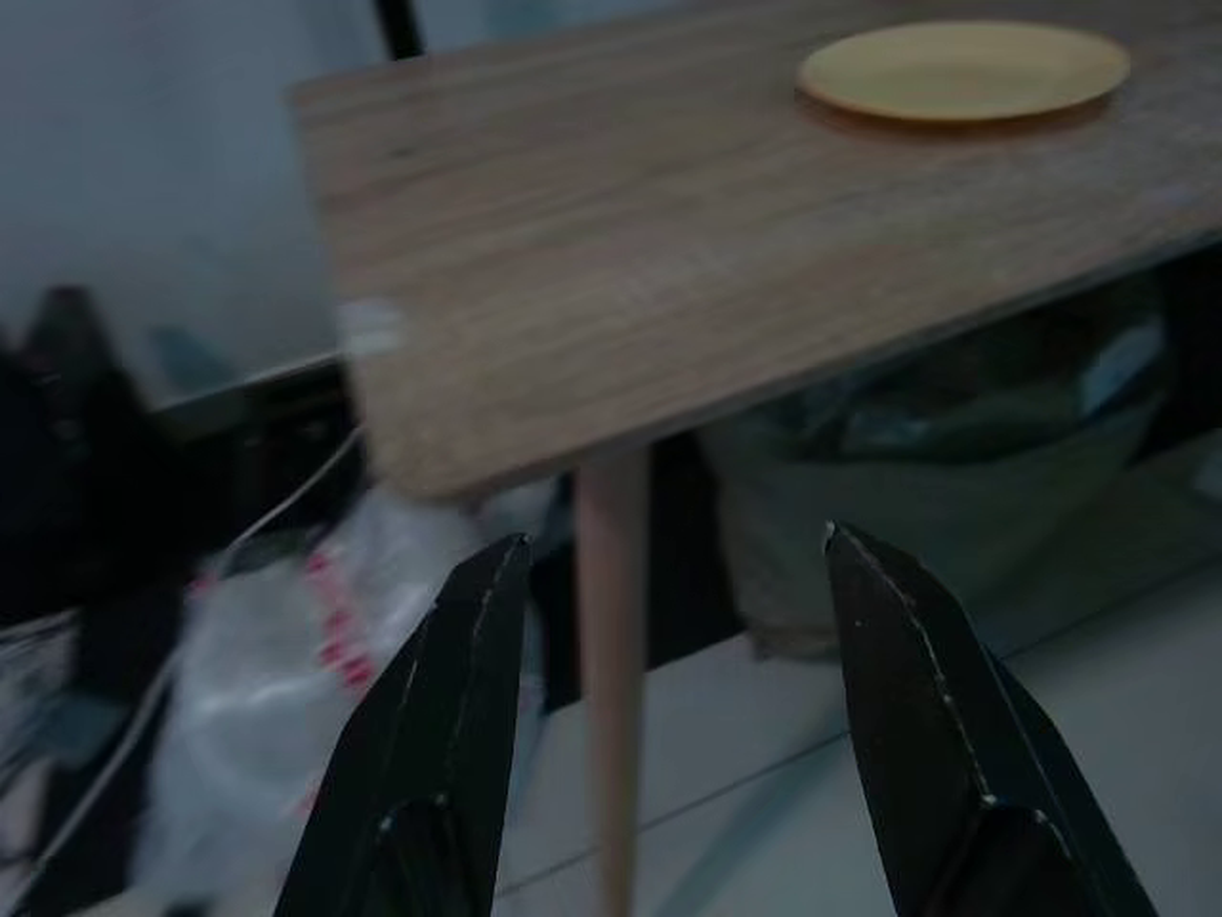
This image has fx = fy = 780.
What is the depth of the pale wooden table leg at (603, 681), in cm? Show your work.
Real span: about 3.8 cm
Opposite edges: (581, 681), (644, 681)
Apparent span = 644 - 581 = 63 px
Distance from the camera = focal length * real span / apparent span = 780 * 3.8 / 63 = 47.0 cm
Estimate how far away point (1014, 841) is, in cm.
6.6
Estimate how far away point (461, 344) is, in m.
0.355
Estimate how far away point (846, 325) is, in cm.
32.9
